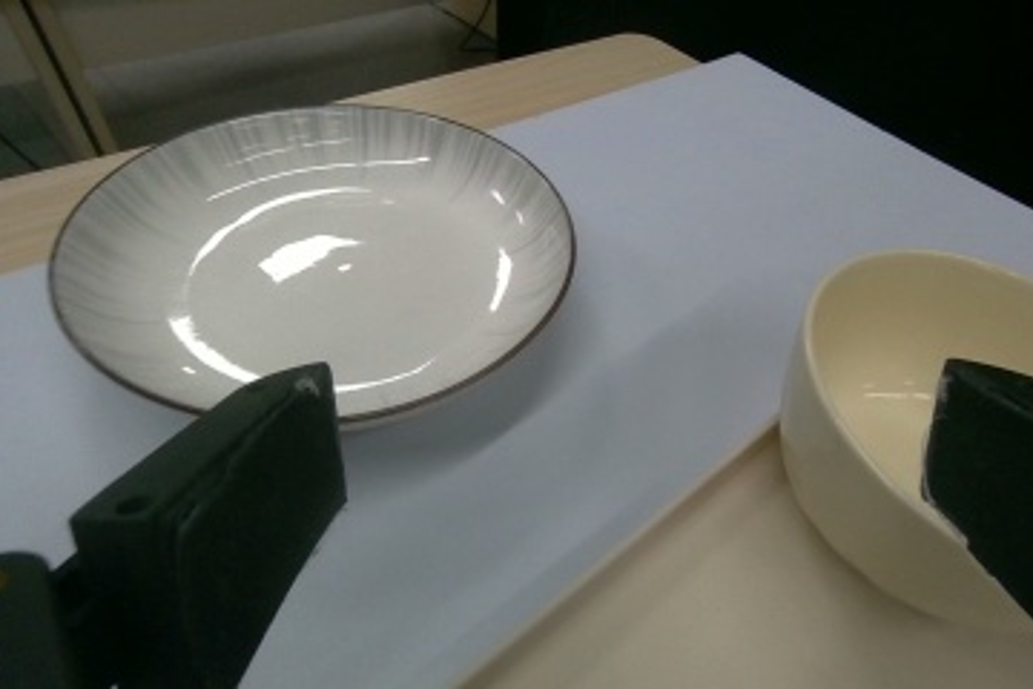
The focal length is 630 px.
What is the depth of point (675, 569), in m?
0.189
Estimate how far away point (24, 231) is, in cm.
28.1
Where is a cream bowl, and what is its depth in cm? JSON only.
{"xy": [896, 417], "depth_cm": 24.4}
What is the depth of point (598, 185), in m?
0.324
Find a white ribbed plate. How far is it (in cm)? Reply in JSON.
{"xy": [322, 265], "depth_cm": 25.3}
